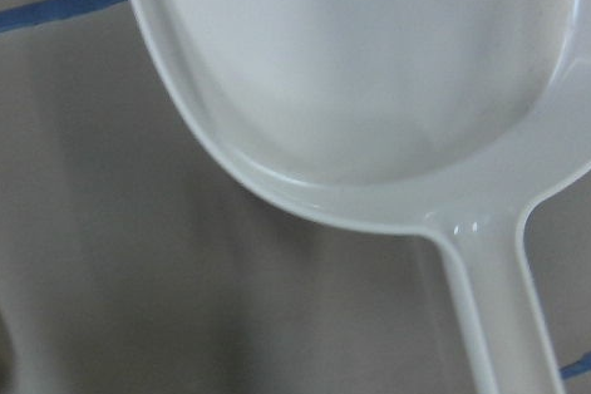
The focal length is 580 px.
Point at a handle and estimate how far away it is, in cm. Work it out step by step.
Location: (508, 345)
Edges: (472, 367), (551, 348)
Apparent size = √((551 - 472)² + (367 - 348)²) = 81 px
Actual size ≈ 3.3 cm
Depth = focal length × actual size / apparent size = 580 × 3.3 / 81 = 23.6 cm
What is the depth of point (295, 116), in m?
0.274
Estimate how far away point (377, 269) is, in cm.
28.8
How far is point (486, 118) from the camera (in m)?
0.286
